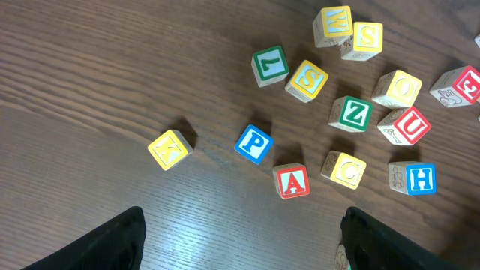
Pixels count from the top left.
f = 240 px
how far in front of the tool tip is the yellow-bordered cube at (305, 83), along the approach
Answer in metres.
Looks like 0.172 metres.
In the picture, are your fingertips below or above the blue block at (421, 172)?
The fingertips appear below the blue block at (421, 172) in the picture.
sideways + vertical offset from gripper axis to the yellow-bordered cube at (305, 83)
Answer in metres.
Go 0.065 metres right and 0.011 metres up.
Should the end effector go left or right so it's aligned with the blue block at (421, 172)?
Hmm, right.
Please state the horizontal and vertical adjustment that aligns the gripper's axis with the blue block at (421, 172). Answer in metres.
Shift 0.183 metres right and 0.070 metres down.
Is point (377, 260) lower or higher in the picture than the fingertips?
Point (377, 260) is lower in the picture.
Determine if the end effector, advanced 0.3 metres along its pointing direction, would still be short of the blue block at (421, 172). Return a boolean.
false
